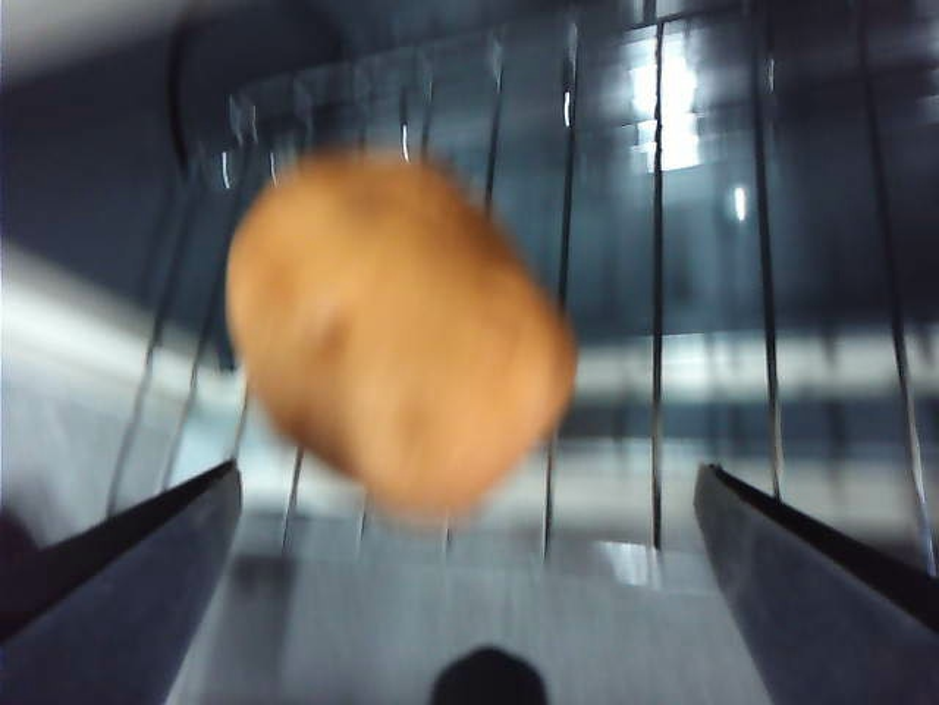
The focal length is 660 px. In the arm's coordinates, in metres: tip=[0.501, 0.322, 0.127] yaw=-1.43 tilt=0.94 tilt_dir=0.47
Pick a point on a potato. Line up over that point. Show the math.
Potato: at (398, 331)
Going straight down, the gripper lands at: (480, 478)
Offset right in the picture ≈ 0.005 m, ignoring height (the point only appears left of the landing spot because of the viewpoint)
Offset up in the picture ≈ 0.009 m
Picture right, in the arm's axes = (cos(yaw), sin(yaw)) = (cos(-1.43), sin(-1.43)) = (0.140, -0.990)
Picture up, in the arm's axes = (-sin(yaw), cos(yaw)) = (0.990, 0.140)
Move = offset right * picture right + offset up * picture up = 0.005 * (0.140, -0.990) + 0.009 * (0.990, 0.140) = (0.010, -0.004) m
New position = tip + move = (0.501, 0.322) + (0.010, -0.004) = (0.511, 0.318) m
Distance to move = sqrt(0.010^2 + (-0.004)^2) = 0.011 m
Lined up to begin with (within 0.02 m)? 0.011 < 0.02, so yes
